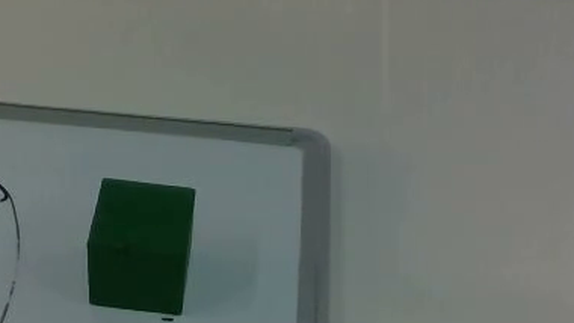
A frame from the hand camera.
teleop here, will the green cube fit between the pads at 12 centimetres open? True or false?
true
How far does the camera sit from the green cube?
roughly 44.7 centimetres
